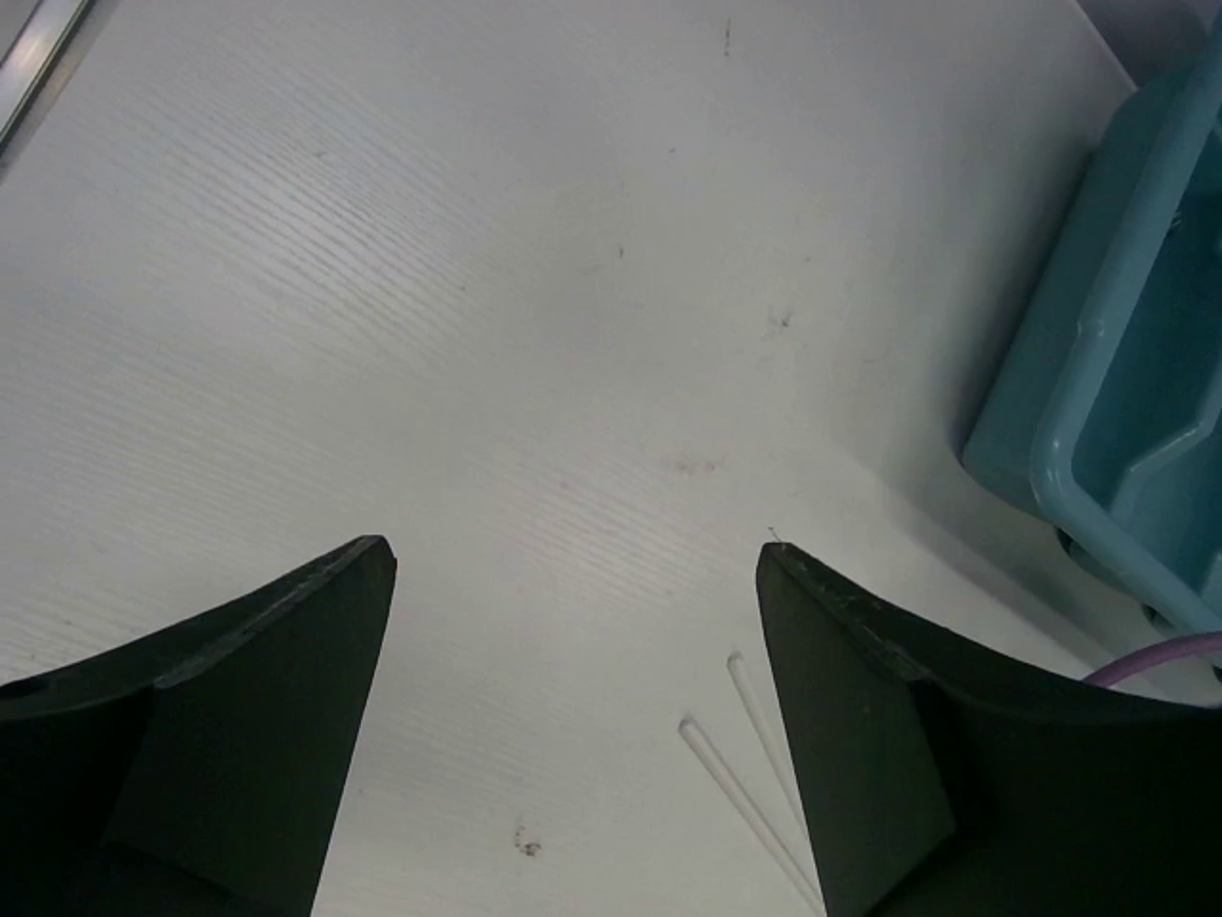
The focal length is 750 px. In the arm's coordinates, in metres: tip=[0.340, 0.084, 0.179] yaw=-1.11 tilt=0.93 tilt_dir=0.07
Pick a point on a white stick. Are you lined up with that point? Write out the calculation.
White stick: at (690, 726)
Going straight down, the gripper lands at: (398, 494)
Offset right in the picture: about 0.140 m
Offset up in the picture: about -0.119 m
Picture right, in the arm's axes = (cos(yaw), sin(yaw)) = (cos(-1.11), sin(-1.11)) = (0.445, -0.896)
Picture up, in the arm's axes = (-sin(yaw), cos(yaw)) = (0.896, 0.445)
Move = offset right * picture right + offset up * picture up = 0.140 * (0.445, -0.896) + (-0.119) * (0.896, 0.445) = (-0.044, -0.178) m
Target = tip + move = (0.340, 0.084) + (-0.044, -0.178) = (0.296, -0.094) m
Distance to move = sqrt((-0.044)^2 + (-0.178)^2) = 0.183 m
Lined up (within 0.02 m)? 0.183 >= 0.02, so no
